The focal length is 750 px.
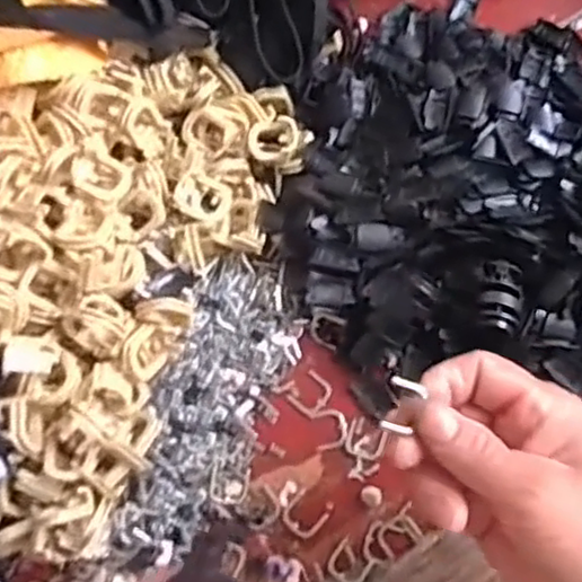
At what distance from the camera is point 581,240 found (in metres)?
0.341

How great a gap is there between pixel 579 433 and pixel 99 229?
22.9 centimetres

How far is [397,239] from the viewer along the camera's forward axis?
1.203 feet

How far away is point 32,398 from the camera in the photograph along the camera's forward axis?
34.6cm

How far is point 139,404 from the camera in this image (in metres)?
0.368

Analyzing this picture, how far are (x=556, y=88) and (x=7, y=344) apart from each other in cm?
30.2

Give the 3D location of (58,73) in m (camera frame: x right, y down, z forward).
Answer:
(-0.109, -0.105, 0.376)

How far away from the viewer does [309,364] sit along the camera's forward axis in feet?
1.257

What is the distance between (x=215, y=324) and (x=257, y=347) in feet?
0.078

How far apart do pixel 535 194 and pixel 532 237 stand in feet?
0.087

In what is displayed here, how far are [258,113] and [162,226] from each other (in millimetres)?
83

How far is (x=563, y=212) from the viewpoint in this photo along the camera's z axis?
0.345 m

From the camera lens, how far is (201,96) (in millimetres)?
400

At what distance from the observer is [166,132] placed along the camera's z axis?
15.82 inches

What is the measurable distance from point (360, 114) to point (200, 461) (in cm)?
19.7

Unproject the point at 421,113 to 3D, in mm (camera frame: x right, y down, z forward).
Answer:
(69, -93, 381)

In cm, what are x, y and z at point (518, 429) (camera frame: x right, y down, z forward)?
(8.5, 5.1, 27.0)

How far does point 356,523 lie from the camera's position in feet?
1.172
